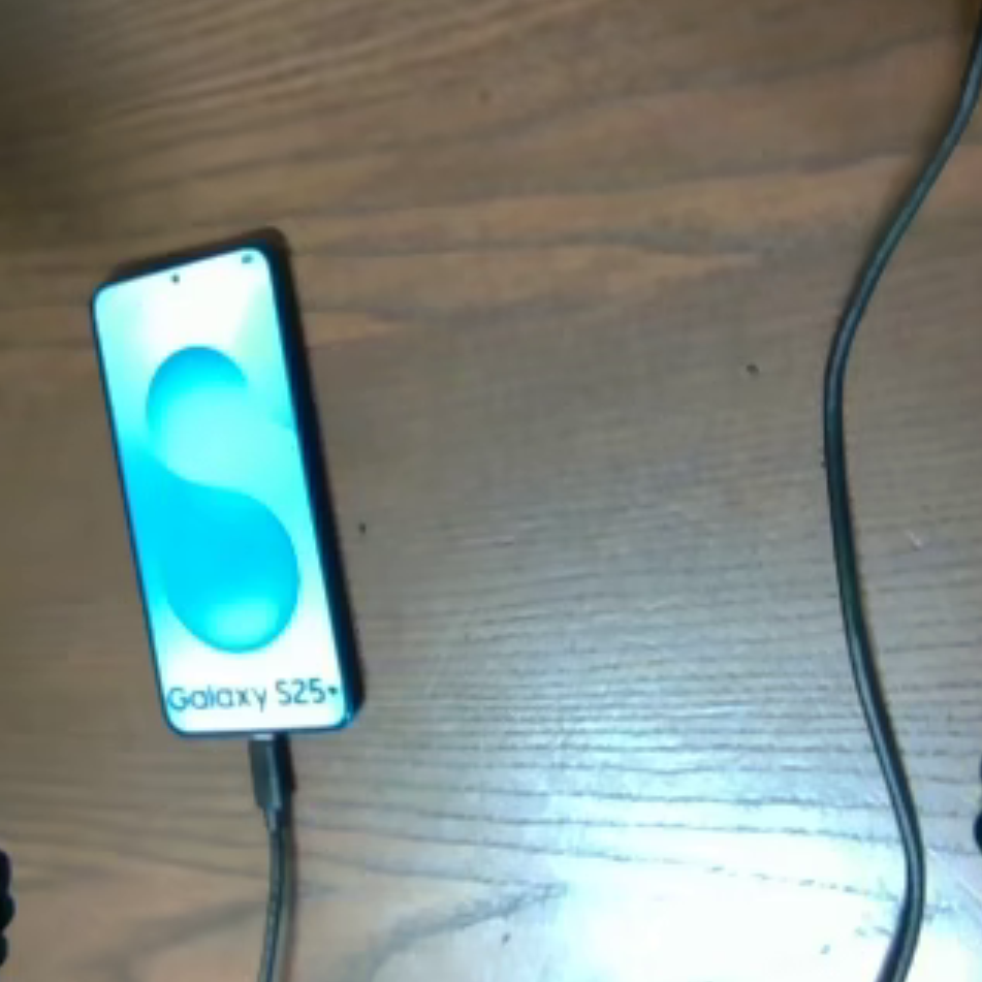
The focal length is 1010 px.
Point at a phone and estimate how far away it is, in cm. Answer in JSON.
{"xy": [199, 342], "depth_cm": 32.6}
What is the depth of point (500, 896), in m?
0.32
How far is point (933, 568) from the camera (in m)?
0.26
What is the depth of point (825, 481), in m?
0.27
